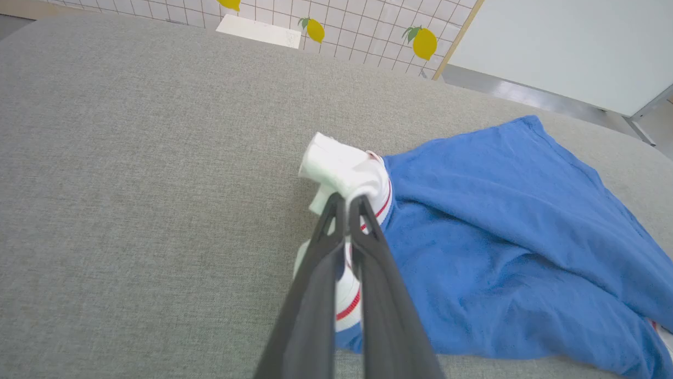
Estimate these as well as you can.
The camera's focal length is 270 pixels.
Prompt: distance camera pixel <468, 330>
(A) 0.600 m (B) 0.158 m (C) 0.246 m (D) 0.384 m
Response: (B) 0.158 m

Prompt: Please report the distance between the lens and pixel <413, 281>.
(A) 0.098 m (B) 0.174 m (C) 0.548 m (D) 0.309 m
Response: (B) 0.174 m

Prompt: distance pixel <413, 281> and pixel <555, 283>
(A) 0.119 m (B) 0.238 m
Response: (A) 0.119 m

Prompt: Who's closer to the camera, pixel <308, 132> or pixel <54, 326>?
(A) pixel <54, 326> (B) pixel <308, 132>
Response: (A) pixel <54, 326>

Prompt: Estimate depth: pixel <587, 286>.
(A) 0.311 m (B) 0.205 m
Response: (B) 0.205 m

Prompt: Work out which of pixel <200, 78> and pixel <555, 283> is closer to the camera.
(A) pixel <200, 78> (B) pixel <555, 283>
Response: (B) pixel <555, 283>

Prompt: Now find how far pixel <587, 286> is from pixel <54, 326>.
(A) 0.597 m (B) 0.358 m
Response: (B) 0.358 m

